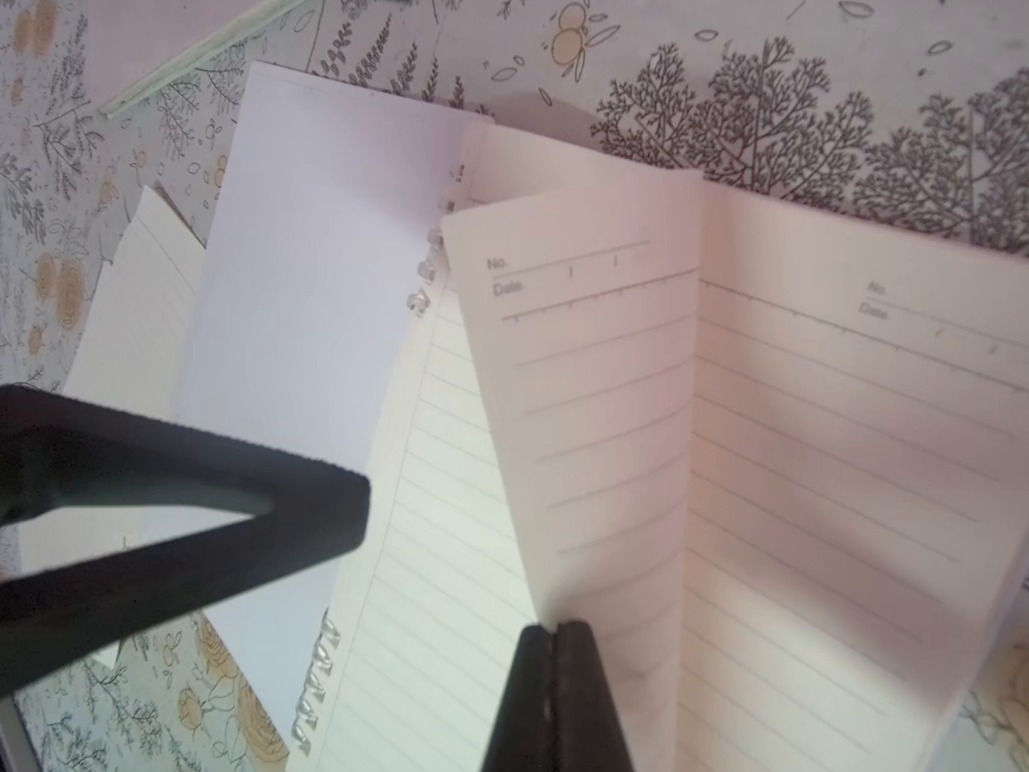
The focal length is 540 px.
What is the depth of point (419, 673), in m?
0.176
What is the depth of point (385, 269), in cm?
19.1
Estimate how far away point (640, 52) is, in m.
0.147
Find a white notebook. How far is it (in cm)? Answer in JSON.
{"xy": [779, 405], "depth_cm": 12.6}
